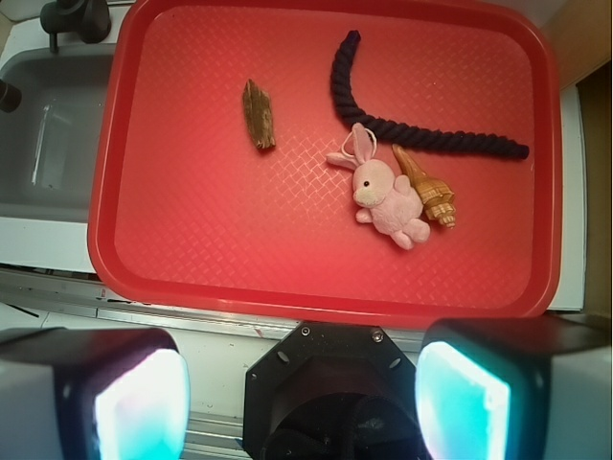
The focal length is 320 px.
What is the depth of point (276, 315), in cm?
27.0
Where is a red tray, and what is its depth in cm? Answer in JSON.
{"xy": [317, 279], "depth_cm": 28.1}
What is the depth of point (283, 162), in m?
0.29
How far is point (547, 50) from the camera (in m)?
0.27
